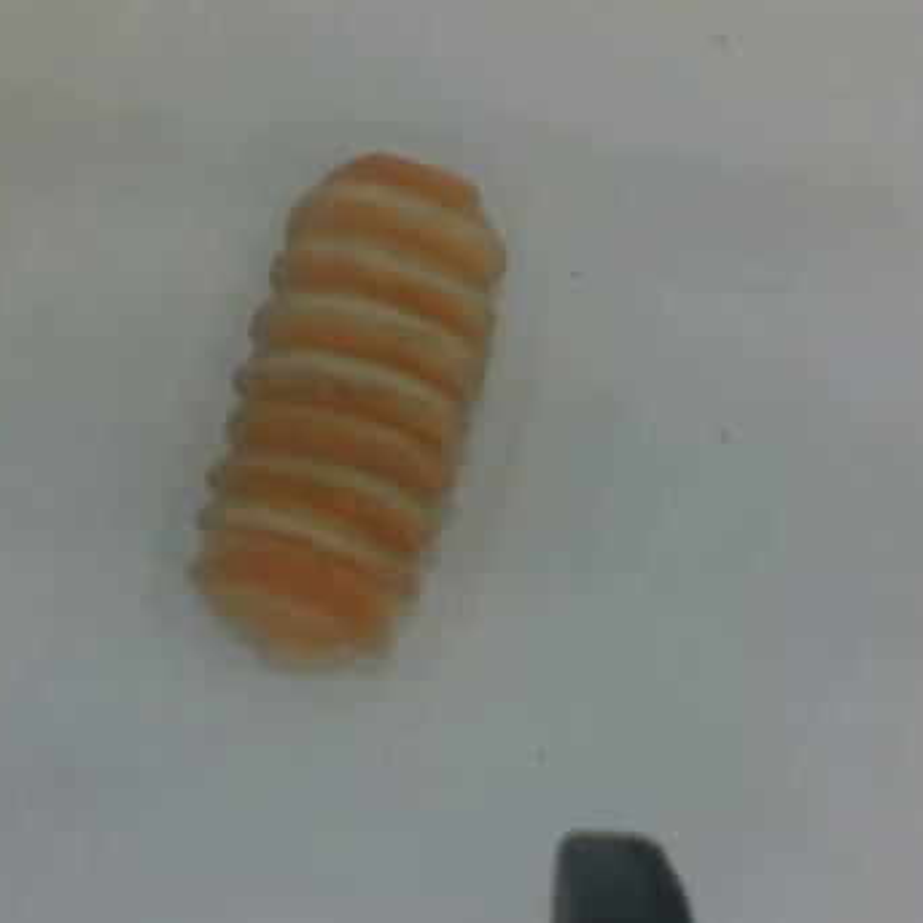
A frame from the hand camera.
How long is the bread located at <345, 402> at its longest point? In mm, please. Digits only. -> 145
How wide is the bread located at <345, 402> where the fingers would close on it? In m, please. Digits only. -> 0.063
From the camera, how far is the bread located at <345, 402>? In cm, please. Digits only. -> 42.6
